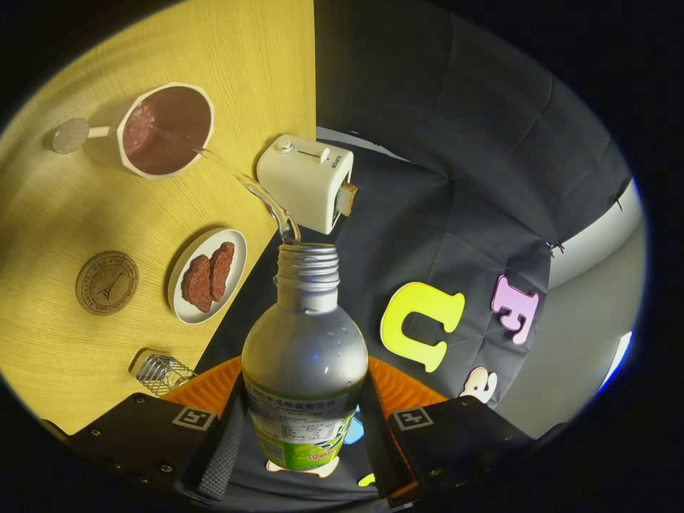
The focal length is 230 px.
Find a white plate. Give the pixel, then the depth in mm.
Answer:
(182, 299), 309 mm

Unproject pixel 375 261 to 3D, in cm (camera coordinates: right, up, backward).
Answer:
(10.9, -1.7, -76.0)

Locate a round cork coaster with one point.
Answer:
[107, 283]

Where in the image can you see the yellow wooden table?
(60, 207)

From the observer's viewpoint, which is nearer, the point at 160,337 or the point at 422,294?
the point at 160,337

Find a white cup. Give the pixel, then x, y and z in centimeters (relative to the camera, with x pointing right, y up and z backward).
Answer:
(168,130), at (-14.5, 13.3, -13.3)

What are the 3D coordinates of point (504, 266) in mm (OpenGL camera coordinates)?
(731, -38, -860)

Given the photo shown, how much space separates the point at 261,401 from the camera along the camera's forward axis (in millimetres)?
86

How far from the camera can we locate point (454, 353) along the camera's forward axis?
0.711 m

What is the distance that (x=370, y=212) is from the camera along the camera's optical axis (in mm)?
816

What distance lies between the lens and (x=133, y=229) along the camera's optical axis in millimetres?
191

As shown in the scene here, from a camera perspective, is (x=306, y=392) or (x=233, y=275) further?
(x=233, y=275)

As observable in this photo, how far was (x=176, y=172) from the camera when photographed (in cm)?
12.5

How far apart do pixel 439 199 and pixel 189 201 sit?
2.946 feet

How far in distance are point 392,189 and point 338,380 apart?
0.884 metres

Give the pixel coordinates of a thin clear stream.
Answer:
[246, 187]

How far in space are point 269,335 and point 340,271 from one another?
640mm

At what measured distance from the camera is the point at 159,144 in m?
0.137

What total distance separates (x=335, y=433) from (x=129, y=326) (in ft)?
1.063

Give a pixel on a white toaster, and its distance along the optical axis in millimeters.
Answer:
(306,182), 384 millimeters

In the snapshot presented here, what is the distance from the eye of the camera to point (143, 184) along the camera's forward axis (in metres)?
0.181

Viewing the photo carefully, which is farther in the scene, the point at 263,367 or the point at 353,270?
the point at 353,270

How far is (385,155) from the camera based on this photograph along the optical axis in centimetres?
93.0
